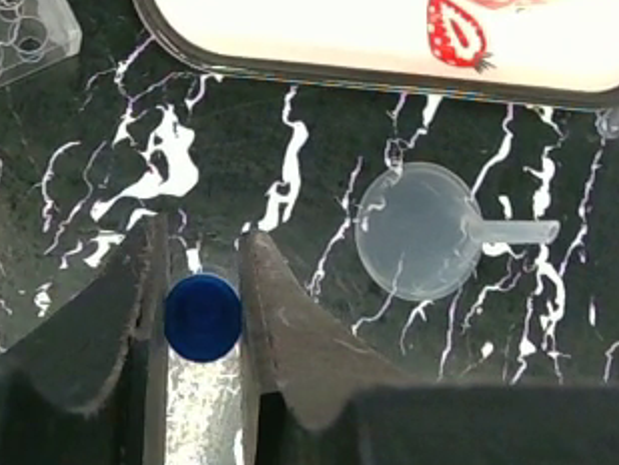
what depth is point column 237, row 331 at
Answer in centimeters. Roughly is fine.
approx. 13 cm
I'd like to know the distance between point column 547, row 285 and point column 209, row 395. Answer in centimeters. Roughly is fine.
approx. 17 cm
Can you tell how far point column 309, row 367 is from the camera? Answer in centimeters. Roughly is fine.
approx. 8 cm
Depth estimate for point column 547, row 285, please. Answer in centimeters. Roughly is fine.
approx. 40 cm
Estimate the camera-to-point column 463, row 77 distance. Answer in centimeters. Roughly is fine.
approx. 37 cm
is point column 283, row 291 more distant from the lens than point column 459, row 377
no
